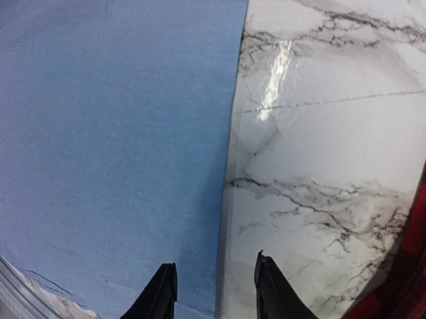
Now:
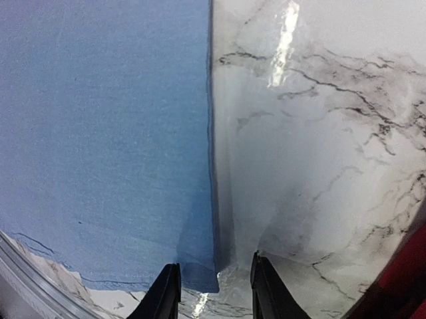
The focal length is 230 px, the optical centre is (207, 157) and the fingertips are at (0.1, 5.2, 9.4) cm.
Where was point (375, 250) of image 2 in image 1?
[330, 310]
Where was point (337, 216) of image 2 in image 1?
[303, 289]
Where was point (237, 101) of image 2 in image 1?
[240, 214]
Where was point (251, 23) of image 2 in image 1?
[259, 155]
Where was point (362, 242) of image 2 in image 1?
[320, 305]
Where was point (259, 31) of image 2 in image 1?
[264, 163]
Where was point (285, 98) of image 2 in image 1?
[276, 215]
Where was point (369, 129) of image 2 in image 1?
[333, 237]
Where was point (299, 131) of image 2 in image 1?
[282, 238]
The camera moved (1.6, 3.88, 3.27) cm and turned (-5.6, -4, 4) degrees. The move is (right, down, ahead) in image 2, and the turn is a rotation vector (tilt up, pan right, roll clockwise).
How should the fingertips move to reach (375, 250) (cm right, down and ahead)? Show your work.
Match in image 1: (330, 310)
Lens distortion: too large to triangulate
Estimated depth ≈ 8.0 cm
Right of the camera ≈ 7.7 cm
Down from the camera ≈ 4.3 cm
From the fingertips = (right, down, depth) - fingertips = (7.7, 4.3, 8.0) - (0.1, 5.2, 9.4) = (7.6, -0.9, -1.4) cm
Would closing now pinch that exact spot? no
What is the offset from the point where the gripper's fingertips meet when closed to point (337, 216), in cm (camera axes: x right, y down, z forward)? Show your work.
Match in image 1: (303, 289)
Lens distortion: too large to triangulate
Estimated depth ≈ 8.3 cm
Right of the camera ≈ 5.4 cm
Down from the camera ≈ 2.4 cm
From the fingertips = (right, down, depth) - fingertips = (5.4, 2.4, 8.3) - (0.1, 5.2, 9.4) = (5.3, -2.8, -1.1) cm
Would closing now pinch that exact spot? no
